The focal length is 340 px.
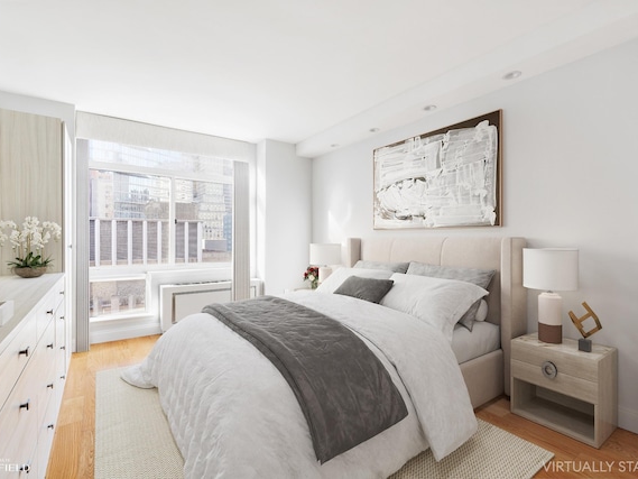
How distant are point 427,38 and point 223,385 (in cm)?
254

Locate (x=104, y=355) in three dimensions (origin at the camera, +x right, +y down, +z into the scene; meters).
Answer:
(-2.29, 1.23, 3.69)

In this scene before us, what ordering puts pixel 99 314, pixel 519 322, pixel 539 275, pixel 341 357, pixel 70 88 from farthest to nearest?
pixel 99 314, pixel 70 88, pixel 519 322, pixel 539 275, pixel 341 357

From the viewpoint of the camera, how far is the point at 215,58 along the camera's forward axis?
267cm

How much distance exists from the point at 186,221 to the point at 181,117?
57.5 inches

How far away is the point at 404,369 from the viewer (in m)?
1.86

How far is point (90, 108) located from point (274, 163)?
85.9 inches

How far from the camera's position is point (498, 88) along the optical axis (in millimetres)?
2803

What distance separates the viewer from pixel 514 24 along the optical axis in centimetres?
222

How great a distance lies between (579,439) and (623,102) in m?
2.13

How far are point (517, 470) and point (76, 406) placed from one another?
296 cm

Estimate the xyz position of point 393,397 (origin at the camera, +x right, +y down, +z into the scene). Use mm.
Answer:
(369, 785, 1693)

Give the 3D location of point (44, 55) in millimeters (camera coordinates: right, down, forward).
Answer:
(-2090, -1401, 2636)

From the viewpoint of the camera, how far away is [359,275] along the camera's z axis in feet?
10.8

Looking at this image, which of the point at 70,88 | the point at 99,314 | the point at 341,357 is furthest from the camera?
the point at 99,314

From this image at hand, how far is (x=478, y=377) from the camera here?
7.92 ft

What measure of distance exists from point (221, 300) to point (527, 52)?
416cm

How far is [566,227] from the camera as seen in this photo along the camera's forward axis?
2434 mm

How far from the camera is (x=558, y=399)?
247cm

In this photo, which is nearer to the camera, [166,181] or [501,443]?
[501,443]

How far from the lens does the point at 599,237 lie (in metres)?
2.27

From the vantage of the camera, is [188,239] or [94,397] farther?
[188,239]
